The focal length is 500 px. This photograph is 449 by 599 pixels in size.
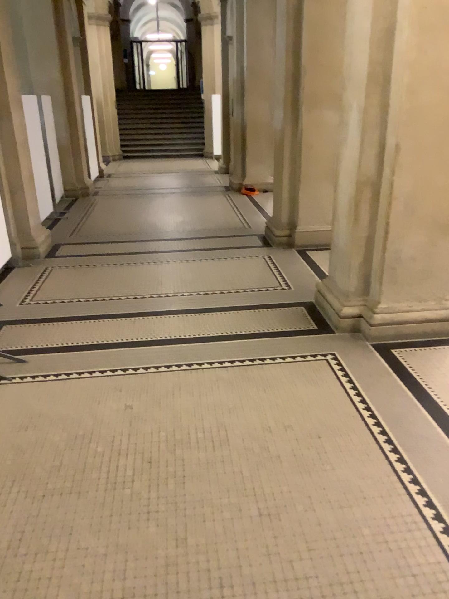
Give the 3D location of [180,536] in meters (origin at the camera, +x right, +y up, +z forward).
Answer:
(-0.20, -1.10, 2.25)

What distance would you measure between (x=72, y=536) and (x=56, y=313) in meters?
2.59

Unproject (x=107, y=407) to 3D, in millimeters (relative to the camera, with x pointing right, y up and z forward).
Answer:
(-753, -741, 3215)

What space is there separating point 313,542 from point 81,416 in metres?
1.62

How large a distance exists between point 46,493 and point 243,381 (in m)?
1.48

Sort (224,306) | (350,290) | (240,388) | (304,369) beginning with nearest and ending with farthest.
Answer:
(240,388)
(304,369)
(350,290)
(224,306)

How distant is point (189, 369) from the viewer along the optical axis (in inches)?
144

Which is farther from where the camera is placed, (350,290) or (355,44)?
(350,290)

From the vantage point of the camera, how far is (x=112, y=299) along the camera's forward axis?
4.80 meters

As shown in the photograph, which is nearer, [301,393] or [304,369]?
[301,393]

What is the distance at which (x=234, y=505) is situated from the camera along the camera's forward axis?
95.2 inches

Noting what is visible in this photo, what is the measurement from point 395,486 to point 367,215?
213 cm

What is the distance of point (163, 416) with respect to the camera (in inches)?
122

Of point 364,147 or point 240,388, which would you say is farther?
point 364,147

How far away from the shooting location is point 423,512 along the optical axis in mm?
2342

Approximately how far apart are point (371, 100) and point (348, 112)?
246 mm

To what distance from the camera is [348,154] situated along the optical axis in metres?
3.98

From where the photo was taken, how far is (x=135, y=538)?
2.24 metres

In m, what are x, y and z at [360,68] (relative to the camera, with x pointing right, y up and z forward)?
(1.02, 1.68, 3.69)

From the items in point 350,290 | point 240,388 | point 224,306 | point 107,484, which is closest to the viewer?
point 107,484

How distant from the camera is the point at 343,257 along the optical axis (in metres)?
4.19

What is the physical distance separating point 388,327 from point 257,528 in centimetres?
225

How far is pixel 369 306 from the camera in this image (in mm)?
4031
